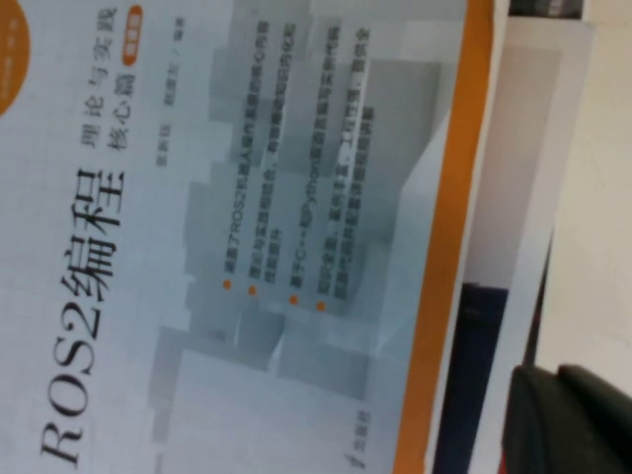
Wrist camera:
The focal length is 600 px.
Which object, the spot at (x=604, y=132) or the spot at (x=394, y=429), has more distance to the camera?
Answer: the spot at (x=604, y=132)
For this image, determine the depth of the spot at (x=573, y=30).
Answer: 18.8 centimetres
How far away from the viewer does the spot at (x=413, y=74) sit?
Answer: 17.3 centimetres
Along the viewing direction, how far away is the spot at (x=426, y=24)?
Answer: 17.2 centimetres
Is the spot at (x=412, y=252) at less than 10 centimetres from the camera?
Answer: no
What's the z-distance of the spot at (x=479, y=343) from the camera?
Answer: 19.3 centimetres
